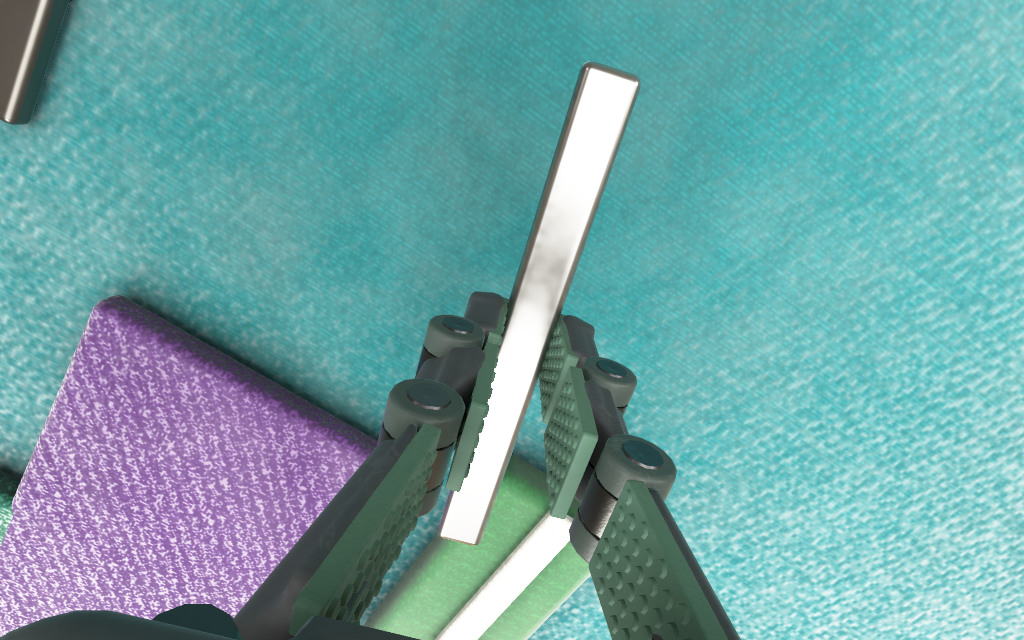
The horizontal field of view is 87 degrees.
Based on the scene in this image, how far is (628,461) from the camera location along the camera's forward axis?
0.110 metres

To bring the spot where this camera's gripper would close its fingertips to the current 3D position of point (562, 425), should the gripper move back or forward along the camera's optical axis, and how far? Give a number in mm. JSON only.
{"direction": "back", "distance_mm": 33}

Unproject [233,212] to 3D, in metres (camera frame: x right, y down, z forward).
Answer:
(-0.133, -0.051, 0.257)

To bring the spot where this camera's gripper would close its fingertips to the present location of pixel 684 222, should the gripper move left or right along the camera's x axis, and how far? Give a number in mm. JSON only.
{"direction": "right", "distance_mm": 77}

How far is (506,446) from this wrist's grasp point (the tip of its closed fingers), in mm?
43

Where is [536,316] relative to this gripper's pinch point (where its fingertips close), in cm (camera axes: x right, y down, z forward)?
(0.5, -1.4, 0.8)

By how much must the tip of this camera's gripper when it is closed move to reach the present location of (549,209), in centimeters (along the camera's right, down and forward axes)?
(0.8, -4.7, -0.5)

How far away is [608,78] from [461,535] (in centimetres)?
17.1

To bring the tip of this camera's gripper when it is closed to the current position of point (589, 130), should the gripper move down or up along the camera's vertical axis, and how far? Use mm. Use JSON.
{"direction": "up", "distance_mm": 68}

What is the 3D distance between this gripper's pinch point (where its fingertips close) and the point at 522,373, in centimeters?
1.7

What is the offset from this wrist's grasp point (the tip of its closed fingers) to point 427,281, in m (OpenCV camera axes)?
(-0.045, -0.032, 0.097)

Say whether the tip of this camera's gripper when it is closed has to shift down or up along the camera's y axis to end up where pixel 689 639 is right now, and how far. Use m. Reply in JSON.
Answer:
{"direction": "down", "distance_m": 0.033}

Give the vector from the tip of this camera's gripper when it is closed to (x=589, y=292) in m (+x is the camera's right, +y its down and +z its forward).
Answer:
(0.035, -0.027, 0.096)

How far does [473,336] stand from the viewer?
14.4 cm

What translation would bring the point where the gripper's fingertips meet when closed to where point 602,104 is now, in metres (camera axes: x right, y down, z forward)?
(0.022, -0.075, -0.016)

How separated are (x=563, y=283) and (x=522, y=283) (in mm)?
13

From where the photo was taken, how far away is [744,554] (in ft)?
1.056

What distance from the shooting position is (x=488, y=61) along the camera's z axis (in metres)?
0.230

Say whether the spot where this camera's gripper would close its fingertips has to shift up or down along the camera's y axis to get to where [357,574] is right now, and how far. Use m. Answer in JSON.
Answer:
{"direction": "down", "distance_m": 0.022}
